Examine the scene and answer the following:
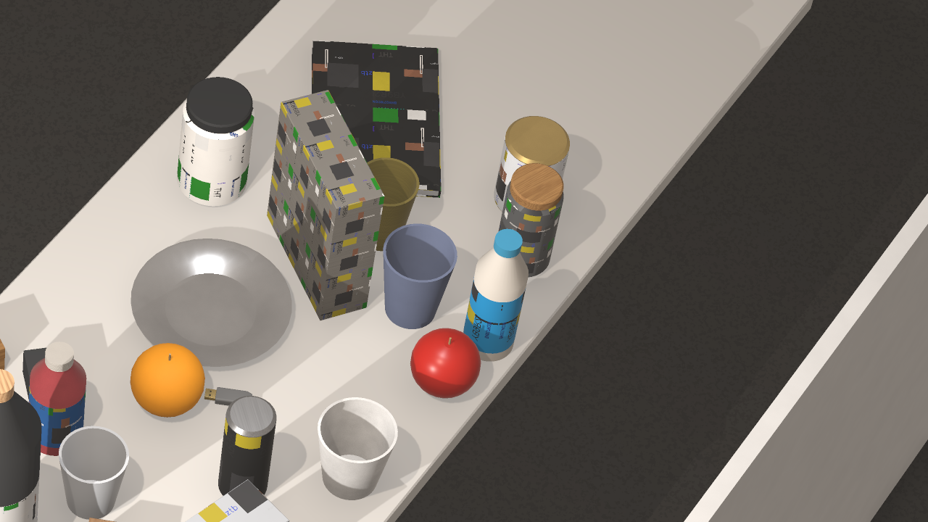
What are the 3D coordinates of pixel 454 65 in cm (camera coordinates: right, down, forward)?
(-1.2, -23.1, 436.6)

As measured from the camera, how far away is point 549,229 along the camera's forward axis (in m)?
4.117

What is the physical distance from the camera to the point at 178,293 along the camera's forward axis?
4.105 metres

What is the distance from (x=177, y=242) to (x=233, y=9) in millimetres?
1123

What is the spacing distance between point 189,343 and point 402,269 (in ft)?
0.836

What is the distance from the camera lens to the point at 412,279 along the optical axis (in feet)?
13.228

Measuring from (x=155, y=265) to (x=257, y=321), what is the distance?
13.1 cm

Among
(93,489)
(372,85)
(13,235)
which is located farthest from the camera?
(13,235)

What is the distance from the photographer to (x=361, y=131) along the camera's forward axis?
426.9 centimetres

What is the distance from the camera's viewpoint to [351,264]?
13.283ft

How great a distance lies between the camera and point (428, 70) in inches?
170.83

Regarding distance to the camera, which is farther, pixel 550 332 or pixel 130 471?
pixel 550 332

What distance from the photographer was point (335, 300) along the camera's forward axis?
13.419ft

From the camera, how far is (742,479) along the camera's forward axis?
3759 mm

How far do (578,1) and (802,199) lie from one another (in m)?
0.792

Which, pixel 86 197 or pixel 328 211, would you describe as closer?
pixel 328 211

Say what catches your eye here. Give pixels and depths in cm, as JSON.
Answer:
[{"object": "cup", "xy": [416, 273], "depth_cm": 413.1}, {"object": "book", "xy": [386, 101], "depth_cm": 430.2}]

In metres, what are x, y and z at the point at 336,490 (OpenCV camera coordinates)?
(-0.137, 0.246, 3.956)
